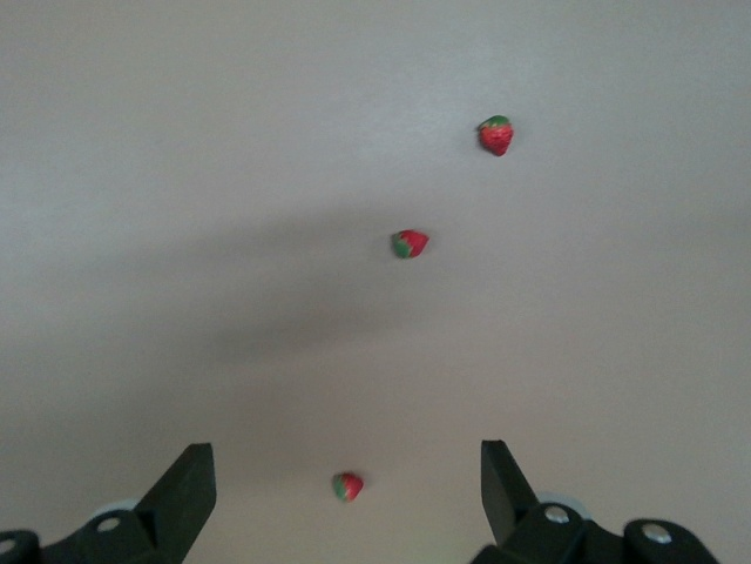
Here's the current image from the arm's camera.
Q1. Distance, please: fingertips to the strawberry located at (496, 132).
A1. Around 38 cm.

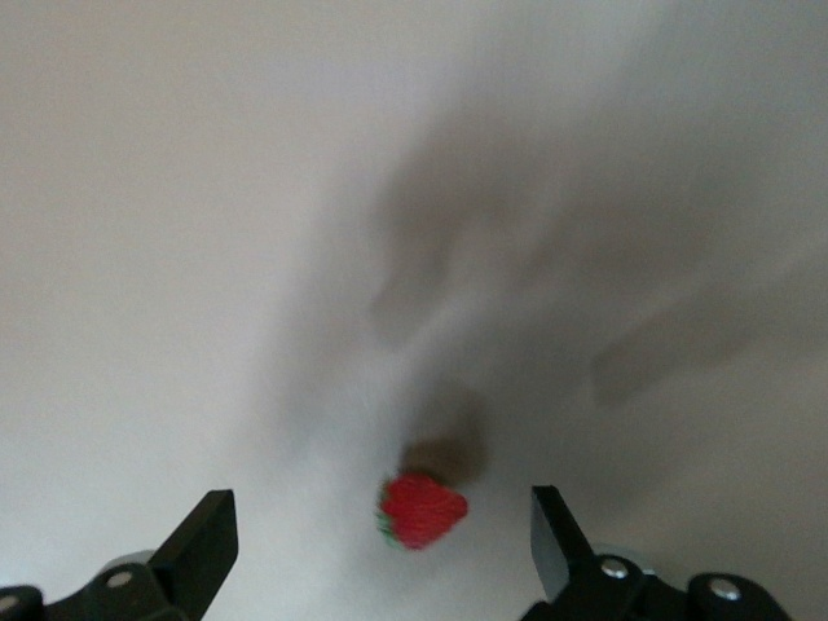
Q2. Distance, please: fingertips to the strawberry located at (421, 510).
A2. Around 4 cm.

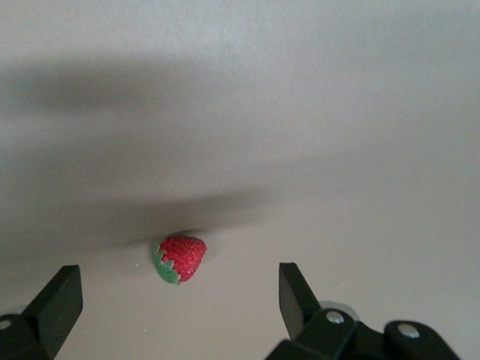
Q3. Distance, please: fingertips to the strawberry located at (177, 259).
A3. Around 7 cm.

